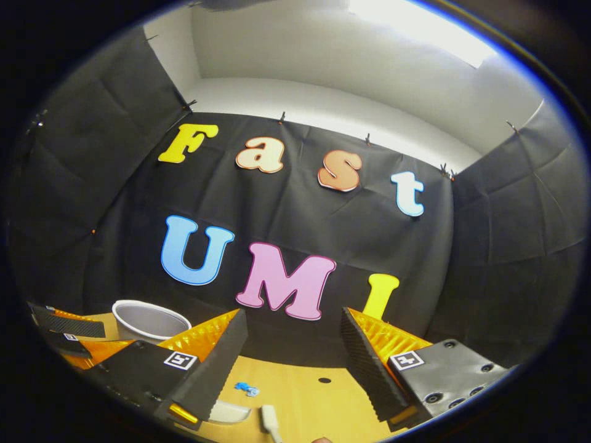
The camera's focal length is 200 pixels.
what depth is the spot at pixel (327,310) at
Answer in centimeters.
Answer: Approximately 78.2 centimeters
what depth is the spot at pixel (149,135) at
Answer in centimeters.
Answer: Approximately 88.5 centimeters
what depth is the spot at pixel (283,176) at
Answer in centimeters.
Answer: Approximately 97.2 centimeters
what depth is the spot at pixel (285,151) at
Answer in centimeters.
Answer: Approximately 103.2 centimeters
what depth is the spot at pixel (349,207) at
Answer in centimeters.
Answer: Approximately 93.9 centimeters
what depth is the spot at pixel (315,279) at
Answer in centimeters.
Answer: Approximately 82.3 centimeters
